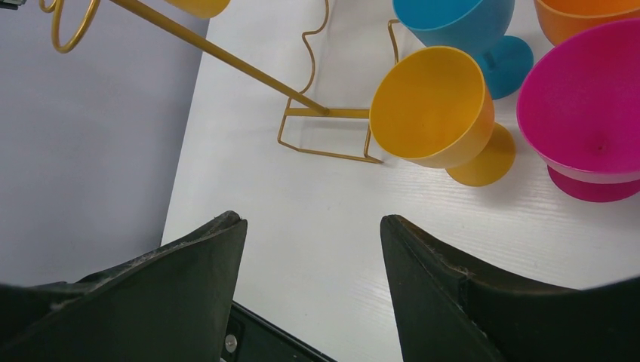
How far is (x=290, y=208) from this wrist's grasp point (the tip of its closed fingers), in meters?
0.372

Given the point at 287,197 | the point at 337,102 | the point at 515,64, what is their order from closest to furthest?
1. the point at 515,64
2. the point at 337,102
3. the point at 287,197

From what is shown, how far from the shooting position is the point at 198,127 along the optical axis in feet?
2.393

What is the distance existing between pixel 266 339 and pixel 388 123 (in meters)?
0.401

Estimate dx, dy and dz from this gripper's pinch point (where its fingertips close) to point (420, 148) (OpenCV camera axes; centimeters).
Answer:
(9.4, -4.6, 14.1)

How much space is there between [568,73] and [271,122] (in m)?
0.448

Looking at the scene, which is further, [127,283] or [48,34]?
[48,34]

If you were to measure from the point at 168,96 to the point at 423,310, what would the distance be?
0.822m

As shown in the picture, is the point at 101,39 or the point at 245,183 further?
the point at 101,39

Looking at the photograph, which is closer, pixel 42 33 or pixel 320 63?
pixel 320 63

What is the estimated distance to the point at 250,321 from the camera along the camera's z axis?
1.731 feet

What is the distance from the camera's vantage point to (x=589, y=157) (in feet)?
0.822

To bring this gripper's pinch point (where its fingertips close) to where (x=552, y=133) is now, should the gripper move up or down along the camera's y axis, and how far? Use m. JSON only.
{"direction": "up", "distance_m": 0.050}

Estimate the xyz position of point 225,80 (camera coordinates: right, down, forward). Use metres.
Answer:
(-0.196, -0.212, 0.693)

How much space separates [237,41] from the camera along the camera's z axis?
68.9 cm

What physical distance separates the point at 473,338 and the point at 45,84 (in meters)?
0.783

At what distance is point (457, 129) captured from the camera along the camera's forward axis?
309 millimetres

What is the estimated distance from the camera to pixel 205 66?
2.471 ft

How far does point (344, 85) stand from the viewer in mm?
488

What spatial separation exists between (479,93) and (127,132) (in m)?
0.722

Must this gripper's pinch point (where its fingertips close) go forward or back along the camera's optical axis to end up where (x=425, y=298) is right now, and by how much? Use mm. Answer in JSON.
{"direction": "back", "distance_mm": 58}

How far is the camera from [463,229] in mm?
354

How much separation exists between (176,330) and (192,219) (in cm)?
64.9

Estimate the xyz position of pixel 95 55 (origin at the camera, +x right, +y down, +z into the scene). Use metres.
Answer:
(-0.449, -0.251, 0.650)

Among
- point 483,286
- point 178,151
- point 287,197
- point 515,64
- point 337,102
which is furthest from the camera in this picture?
point 178,151

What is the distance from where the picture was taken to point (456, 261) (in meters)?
0.088

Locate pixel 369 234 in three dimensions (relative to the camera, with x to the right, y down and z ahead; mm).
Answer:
(68, 72, 424)
